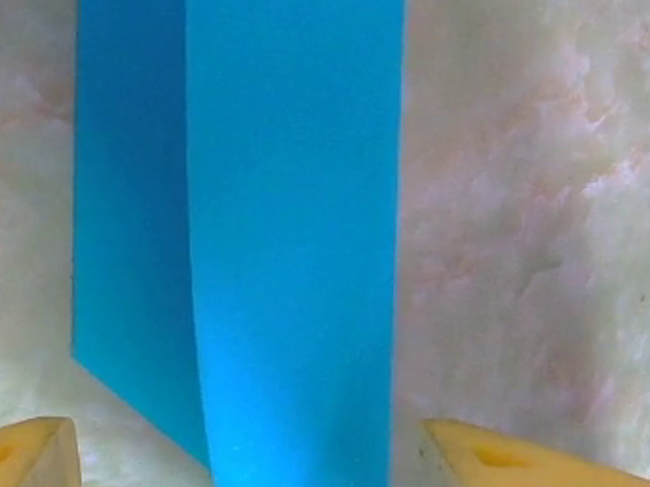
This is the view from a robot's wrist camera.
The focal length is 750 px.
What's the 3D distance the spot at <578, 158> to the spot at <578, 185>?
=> 1.0 cm
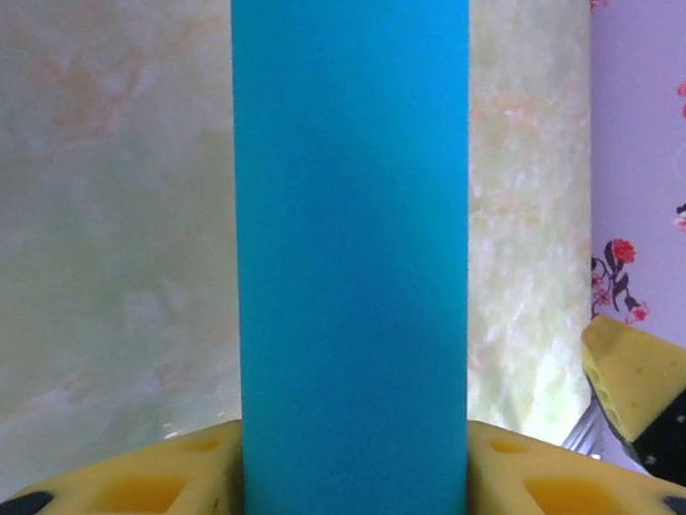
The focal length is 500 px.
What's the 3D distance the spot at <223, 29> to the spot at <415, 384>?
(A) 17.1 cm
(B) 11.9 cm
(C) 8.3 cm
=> A
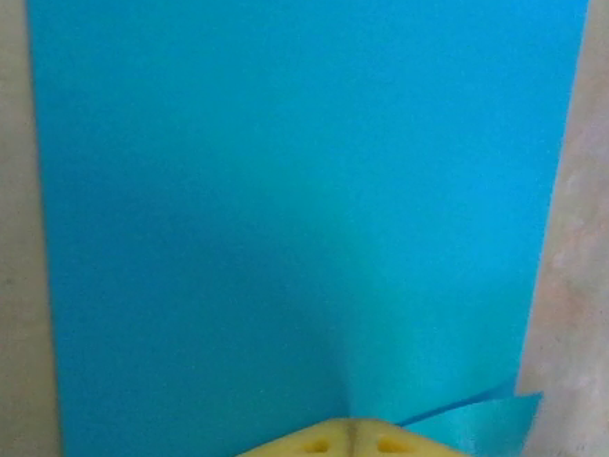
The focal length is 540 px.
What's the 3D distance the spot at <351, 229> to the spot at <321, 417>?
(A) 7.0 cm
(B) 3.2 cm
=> B
